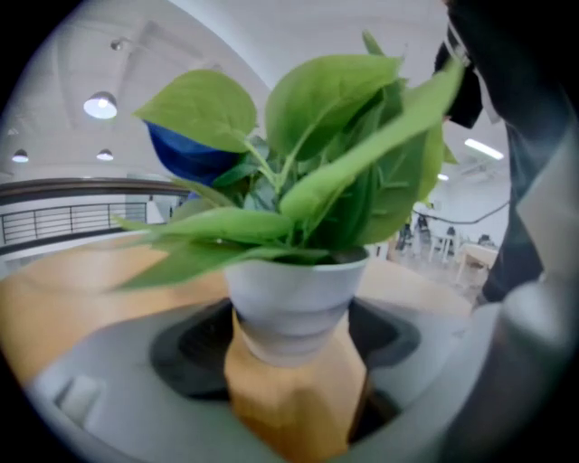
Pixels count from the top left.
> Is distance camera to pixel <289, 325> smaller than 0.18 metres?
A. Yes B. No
A
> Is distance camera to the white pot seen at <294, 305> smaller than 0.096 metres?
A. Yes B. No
A
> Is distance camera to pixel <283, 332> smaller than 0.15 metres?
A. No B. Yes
B
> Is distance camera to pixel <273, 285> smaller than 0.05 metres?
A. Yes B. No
B
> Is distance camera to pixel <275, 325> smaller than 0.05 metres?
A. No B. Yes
A
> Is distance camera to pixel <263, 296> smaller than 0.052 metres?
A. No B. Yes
A
